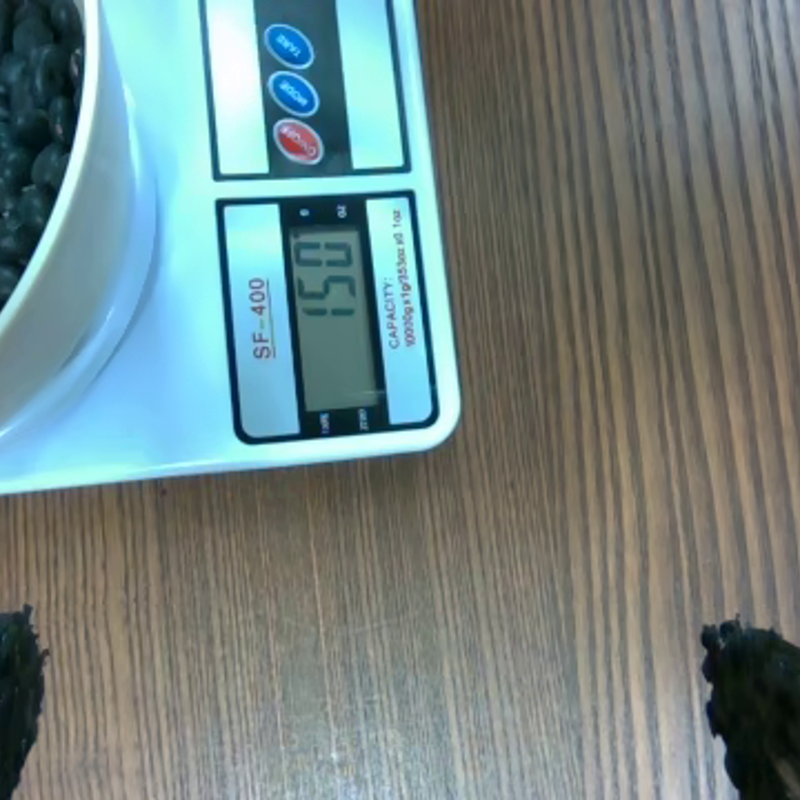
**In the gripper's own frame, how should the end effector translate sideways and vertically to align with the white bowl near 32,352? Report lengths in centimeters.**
6.5 left and 2.3 up

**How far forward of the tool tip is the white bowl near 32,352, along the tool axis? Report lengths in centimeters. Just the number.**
4.9

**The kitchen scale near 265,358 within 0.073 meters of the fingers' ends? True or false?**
false

